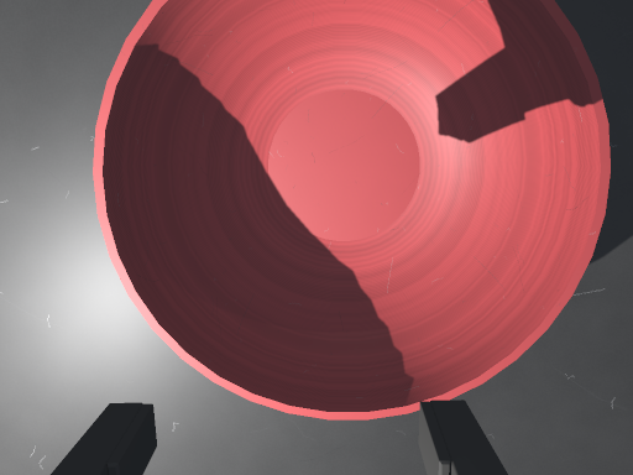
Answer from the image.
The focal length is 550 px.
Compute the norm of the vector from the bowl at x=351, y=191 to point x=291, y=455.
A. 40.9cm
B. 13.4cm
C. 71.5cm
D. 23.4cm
B

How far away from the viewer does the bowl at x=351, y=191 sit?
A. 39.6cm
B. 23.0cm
B

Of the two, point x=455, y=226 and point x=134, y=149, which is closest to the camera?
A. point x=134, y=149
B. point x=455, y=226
A

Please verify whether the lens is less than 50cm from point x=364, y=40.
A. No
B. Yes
B

